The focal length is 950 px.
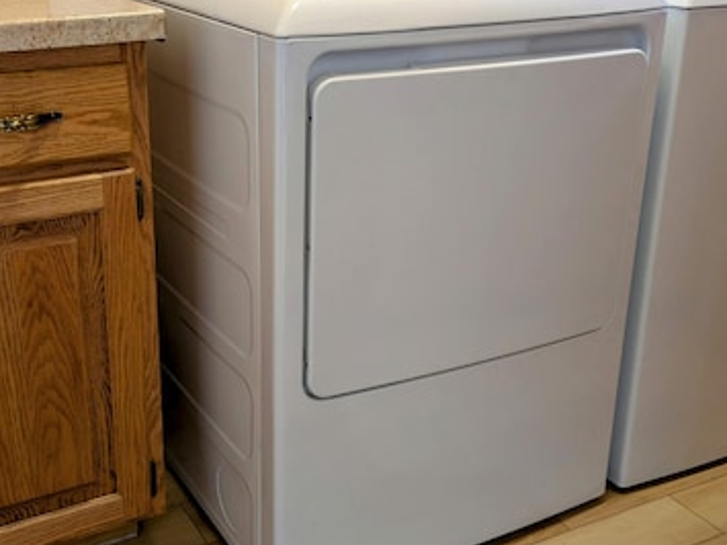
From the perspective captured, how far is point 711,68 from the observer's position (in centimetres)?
160

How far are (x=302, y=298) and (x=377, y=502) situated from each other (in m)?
0.40

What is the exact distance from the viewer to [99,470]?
146 cm

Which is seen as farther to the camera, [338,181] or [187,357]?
[187,357]

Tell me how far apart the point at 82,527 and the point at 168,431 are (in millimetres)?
416

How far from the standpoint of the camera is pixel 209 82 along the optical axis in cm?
140

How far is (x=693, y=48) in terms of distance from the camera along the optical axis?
5.14 feet

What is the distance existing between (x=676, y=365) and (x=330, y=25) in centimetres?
99

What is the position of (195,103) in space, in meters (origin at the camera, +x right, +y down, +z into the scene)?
(-0.27, -0.27, 1.47)

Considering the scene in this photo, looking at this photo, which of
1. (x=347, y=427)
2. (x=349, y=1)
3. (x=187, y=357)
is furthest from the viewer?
(x=187, y=357)

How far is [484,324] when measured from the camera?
1515 mm

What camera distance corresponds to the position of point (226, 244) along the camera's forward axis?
1462 millimetres

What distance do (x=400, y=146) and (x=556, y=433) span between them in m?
0.66

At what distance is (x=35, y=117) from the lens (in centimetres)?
122

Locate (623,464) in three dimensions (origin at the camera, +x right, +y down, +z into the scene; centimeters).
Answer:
(49, 36, 185)

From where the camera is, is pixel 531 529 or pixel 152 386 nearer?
pixel 152 386

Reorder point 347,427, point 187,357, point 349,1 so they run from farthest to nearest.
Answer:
point 187,357, point 347,427, point 349,1

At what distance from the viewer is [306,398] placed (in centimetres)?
140

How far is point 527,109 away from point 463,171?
0.14 metres

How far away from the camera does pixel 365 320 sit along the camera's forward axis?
1.39 metres

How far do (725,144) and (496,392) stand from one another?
1.92 ft

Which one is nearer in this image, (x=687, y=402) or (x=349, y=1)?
(x=349, y=1)

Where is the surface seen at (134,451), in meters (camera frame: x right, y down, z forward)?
(-0.36, 0.28, 1.48)
